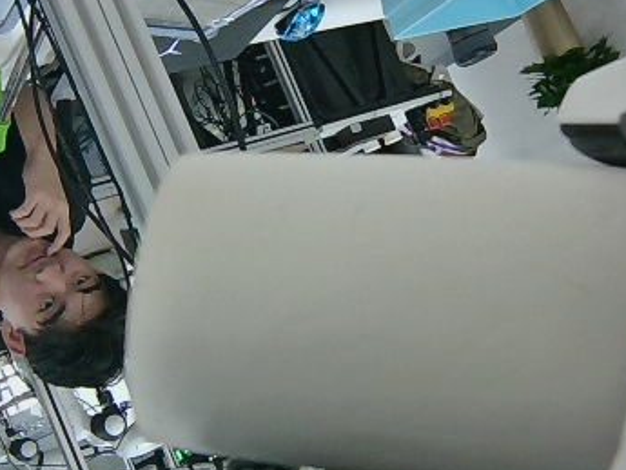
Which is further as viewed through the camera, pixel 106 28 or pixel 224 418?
pixel 106 28

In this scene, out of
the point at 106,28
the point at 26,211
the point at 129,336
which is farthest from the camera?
the point at 26,211

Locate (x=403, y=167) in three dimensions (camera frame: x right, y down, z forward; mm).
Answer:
(12, -9, 113)

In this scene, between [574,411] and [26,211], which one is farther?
[26,211]

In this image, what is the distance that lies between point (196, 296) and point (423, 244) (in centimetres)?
3.2

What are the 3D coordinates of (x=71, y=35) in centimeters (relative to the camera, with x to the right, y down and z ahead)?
(-17.5, -14.5, 62.2)

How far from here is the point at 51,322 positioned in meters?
1.278

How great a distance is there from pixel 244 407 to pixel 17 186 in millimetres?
1425

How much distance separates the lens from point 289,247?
11.3 centimetres

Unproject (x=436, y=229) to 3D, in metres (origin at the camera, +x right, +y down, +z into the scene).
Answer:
(0.016, -0.001, 0.107)

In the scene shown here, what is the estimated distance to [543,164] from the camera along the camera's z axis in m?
0.110

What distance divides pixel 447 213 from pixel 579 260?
0.017m

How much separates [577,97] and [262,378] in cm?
6.0

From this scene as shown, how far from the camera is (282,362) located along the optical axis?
0.110m

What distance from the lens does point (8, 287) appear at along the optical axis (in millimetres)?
1315

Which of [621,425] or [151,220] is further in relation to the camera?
[151,220]

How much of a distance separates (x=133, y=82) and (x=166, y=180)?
0.526 m

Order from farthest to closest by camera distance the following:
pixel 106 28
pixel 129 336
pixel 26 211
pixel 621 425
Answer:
pixel 26 211 > pixel 106 28 > pixel 129 336 > pixel 621 425

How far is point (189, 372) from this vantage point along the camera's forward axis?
116 millimetres

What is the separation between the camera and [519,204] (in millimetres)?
106

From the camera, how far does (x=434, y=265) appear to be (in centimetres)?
10.5

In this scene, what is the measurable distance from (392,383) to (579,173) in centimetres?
3.6

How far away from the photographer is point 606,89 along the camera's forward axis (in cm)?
11.5
